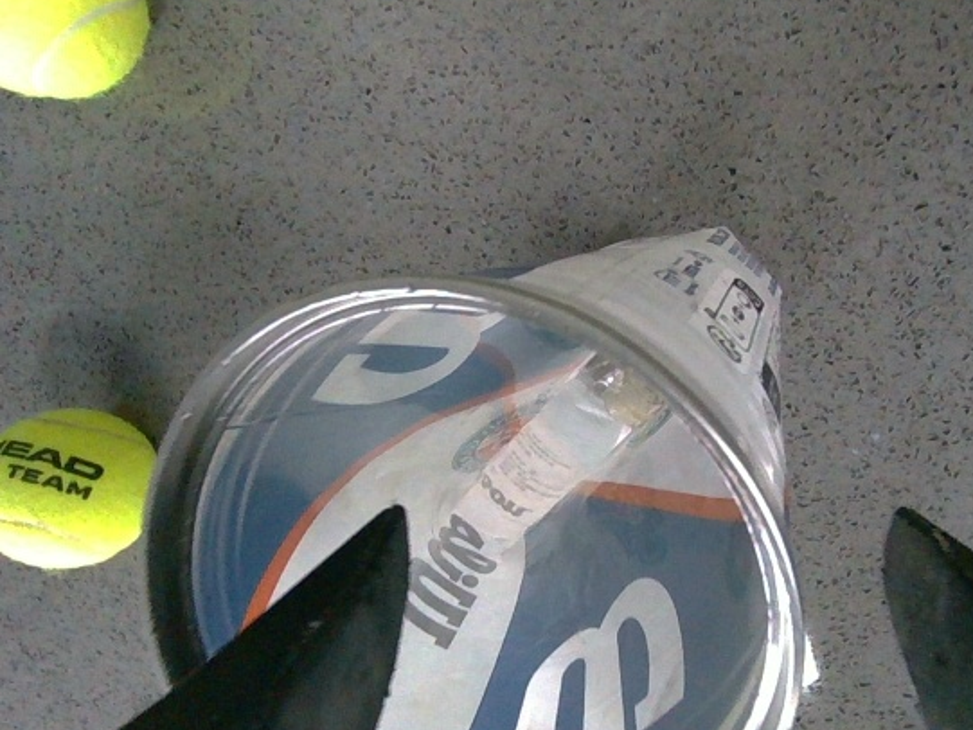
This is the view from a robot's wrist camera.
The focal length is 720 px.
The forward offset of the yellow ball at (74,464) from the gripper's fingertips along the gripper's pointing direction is 152 millimetres.
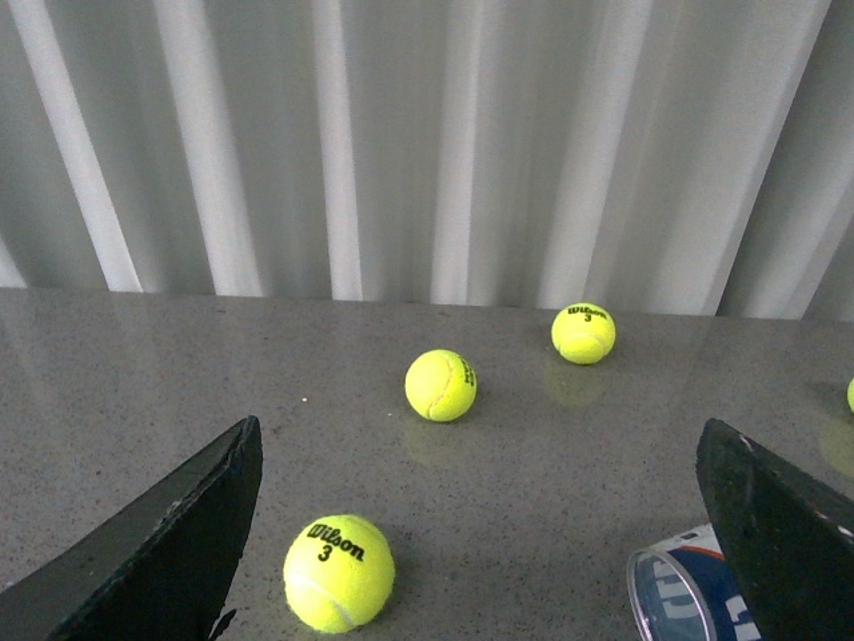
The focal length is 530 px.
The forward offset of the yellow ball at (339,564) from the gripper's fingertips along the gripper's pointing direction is 123 millimetres.
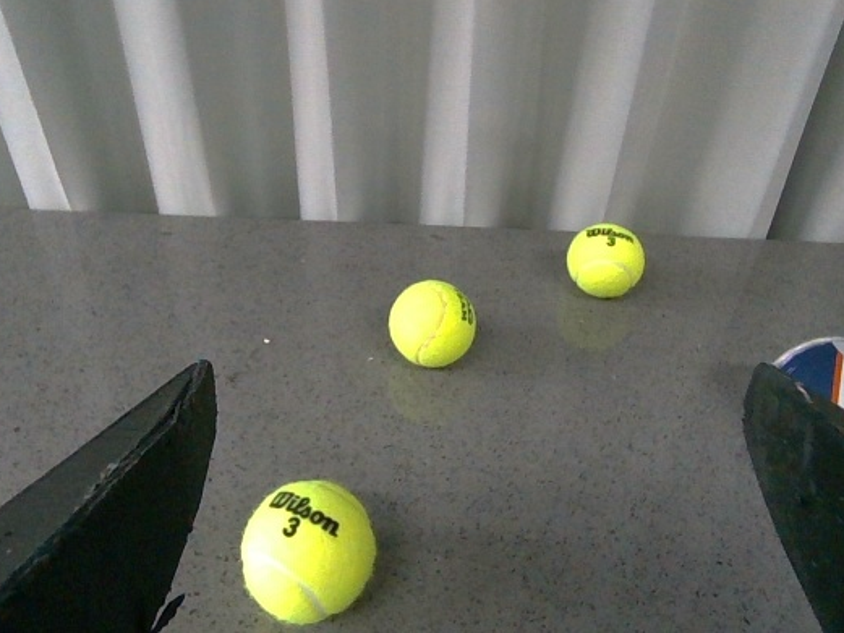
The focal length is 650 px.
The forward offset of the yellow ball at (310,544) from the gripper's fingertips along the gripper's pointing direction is 121 millimetres.
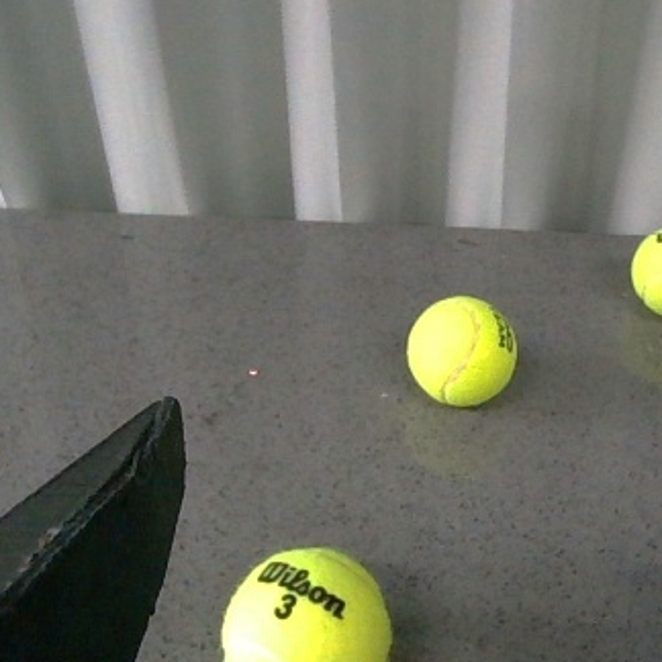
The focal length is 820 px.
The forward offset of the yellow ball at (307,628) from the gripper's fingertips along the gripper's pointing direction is 123 millimetres.
